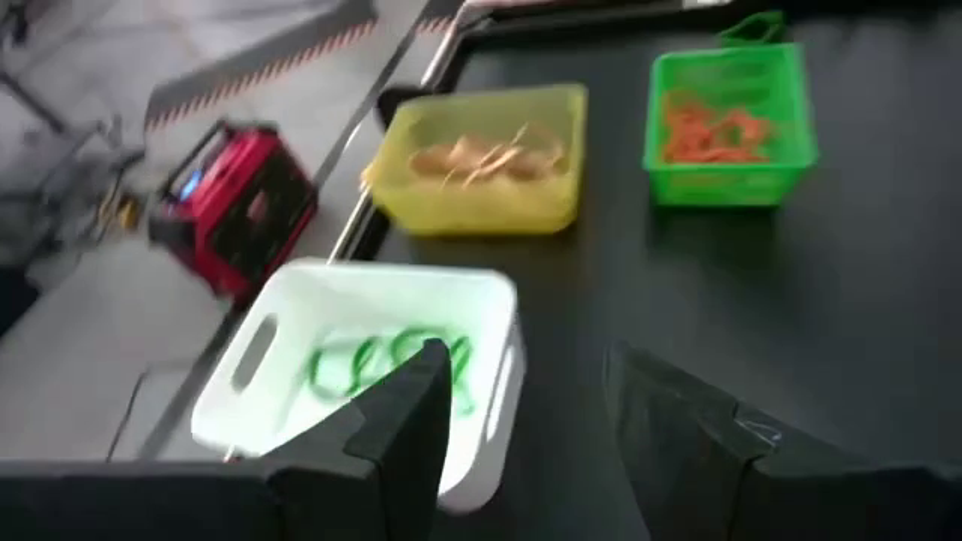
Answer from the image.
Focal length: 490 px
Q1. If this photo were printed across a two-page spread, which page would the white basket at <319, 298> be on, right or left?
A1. left

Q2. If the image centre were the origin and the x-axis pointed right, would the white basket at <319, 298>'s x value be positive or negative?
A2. negative

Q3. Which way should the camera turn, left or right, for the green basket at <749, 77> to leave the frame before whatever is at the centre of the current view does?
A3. left

